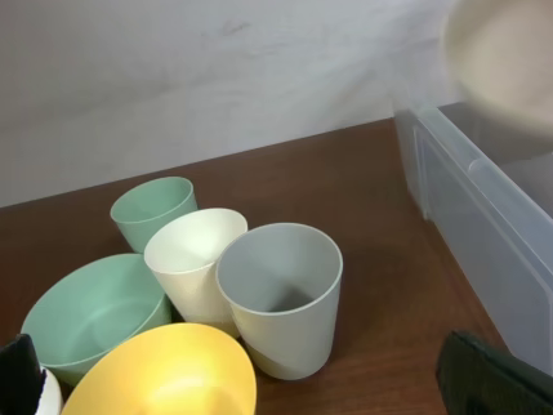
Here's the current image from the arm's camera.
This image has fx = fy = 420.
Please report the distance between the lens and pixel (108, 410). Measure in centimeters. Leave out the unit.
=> 25.9
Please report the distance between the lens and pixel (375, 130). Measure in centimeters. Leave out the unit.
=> 58.5
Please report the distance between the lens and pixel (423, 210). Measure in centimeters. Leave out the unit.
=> 39.5
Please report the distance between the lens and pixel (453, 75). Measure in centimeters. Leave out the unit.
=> 43.4
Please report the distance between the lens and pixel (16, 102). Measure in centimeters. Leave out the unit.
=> 58.0
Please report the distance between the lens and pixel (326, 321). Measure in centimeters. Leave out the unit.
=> 23.7
